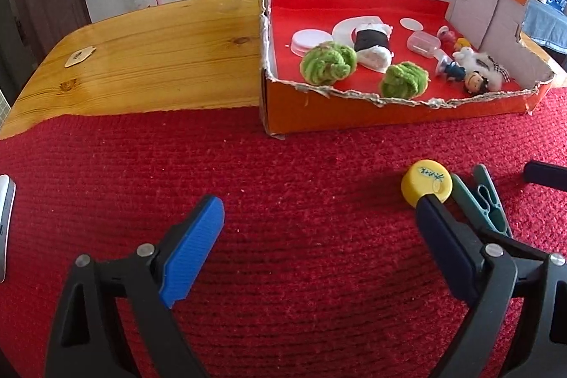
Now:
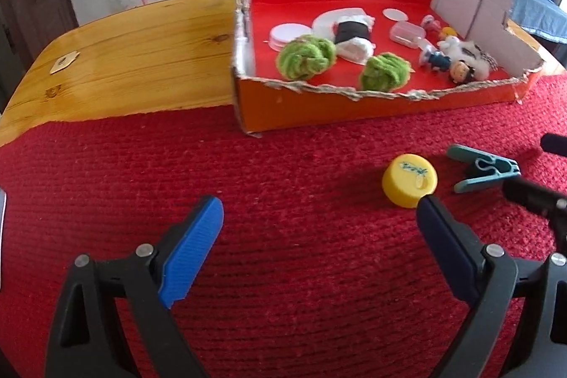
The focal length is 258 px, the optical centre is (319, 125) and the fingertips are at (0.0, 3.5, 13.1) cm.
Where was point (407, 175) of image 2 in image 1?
[425, 179]
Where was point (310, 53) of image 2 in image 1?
[333, 59]
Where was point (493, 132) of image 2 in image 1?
[504, 142]
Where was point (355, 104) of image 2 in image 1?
[378, 110]
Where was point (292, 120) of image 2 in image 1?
[316, 123]
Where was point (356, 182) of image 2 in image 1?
[376, 185]
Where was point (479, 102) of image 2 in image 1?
[492, 112]
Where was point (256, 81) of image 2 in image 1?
[286, 84]
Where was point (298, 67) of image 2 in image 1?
[322, 72]
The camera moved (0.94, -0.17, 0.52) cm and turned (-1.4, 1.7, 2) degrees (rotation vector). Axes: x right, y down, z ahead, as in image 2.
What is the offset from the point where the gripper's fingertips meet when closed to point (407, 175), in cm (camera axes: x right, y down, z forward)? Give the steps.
In image 1: (425, 179)
Lens distortion: too large to triangulate
Estimated depth ≈ 13.7 cm
Right of the camera ≈ 4.9 cm
Down from the camera ≈ 2.8 cm
From the fingertips = (right, down, depth) − fingertips = (4.9, 2.8, 13.7) − (0.0, 3.5, 13.1) = (4.9, -0.7, 0.6) cm
Would closing now pinch that exact spot? maybe
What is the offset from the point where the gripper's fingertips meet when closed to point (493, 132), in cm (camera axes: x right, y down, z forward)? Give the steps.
In image 1: (504, 142)
Lens distortion: too large to triangulate
Estimated depth ≈ 18.4 cm
Right of the camera ≈ 14.9 cm
Down from the camera ≈ 0.6 cm
From the fingertips = (right, down, depth) − fingertips = (14.9, 0.6, 18.4) − (0.0, 3.5, 13.1) = (14.9, -2.9, 5.3) cm
Would closing now pinch that exact spot? no
